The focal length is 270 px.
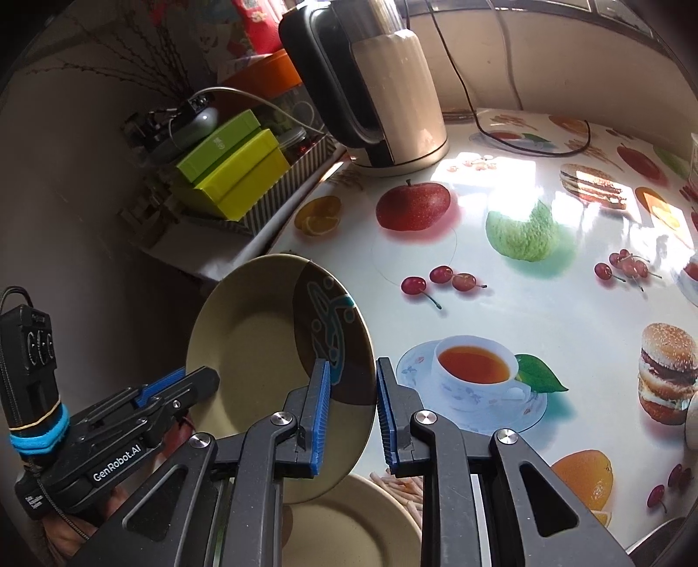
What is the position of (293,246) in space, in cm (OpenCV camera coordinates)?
(-6.5, -5.8, 30.7)

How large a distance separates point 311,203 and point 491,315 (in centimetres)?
26.7

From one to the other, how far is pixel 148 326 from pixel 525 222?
116.0 cm

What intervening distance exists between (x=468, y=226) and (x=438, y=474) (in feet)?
0.73

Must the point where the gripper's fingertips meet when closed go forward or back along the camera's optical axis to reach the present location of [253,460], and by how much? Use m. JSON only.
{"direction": "back", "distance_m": 0.071}

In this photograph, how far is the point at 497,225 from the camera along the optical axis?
21.4cm

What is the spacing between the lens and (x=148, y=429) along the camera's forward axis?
9.0cm

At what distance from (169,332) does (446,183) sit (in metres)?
1.10

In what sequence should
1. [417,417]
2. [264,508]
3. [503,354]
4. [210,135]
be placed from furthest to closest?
[210,135]
[503,354]
[417,417]
[264,508]

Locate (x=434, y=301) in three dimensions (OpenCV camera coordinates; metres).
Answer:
(0.067, 0.004, 0.202)

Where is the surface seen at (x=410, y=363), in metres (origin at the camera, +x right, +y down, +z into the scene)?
(0.044, 0.048, 0.185)

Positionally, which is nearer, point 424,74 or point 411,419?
point 411,419

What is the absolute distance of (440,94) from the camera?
0.39 meters

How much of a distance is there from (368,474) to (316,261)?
0.677 ft

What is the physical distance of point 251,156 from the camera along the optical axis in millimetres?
352

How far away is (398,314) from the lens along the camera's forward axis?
21.0cm

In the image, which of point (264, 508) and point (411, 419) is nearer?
point (264, 508)

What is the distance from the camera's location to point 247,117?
0.33m

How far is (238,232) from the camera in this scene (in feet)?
1.27

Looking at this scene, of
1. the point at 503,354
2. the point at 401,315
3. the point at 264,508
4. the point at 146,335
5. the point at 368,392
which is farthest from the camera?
the point at 146,335

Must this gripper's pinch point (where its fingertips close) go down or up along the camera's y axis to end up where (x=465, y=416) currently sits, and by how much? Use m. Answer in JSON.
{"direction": "down", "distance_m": 0.041}

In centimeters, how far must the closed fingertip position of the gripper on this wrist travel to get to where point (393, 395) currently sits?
4.0

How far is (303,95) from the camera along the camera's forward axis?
0.40 m

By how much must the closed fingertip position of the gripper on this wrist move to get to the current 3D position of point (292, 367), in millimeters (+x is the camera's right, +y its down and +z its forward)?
(-32, 3, 12)

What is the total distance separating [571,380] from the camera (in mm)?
127

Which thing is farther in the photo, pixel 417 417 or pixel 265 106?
pixel 265 106

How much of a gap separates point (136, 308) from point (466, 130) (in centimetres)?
112.2
